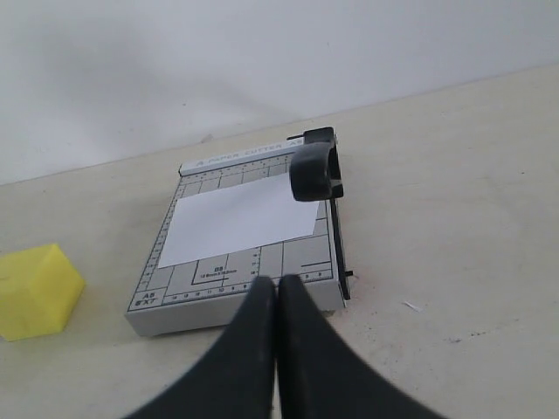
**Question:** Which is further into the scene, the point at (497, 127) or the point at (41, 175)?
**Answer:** The point at (41, 175).

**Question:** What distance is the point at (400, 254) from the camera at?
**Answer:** 38 centimeters.

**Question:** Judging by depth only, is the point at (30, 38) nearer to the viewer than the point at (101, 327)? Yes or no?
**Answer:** No.

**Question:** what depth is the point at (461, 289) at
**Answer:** 34 centimeters.

